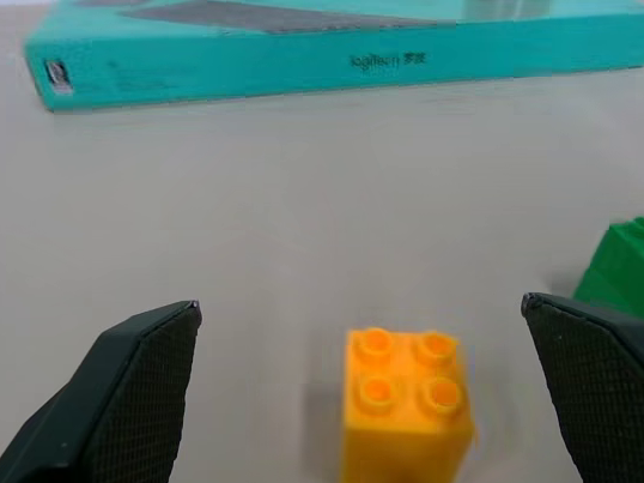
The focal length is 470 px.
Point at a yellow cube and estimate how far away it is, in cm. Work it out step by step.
Pixel: (408, 422)
Edges: (344, 412), (471, 416)
Apparent span = sqrt((471 - 344)^2 + (416 - 412)^2) = 127 px
Actual span ≈ 2.7 cm
Distance = focal length * actual span / apparent span = 470 * 2.7 / 127 = 10.0 cm
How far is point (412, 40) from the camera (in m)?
0.28
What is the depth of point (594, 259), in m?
0.16
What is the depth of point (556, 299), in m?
0.09
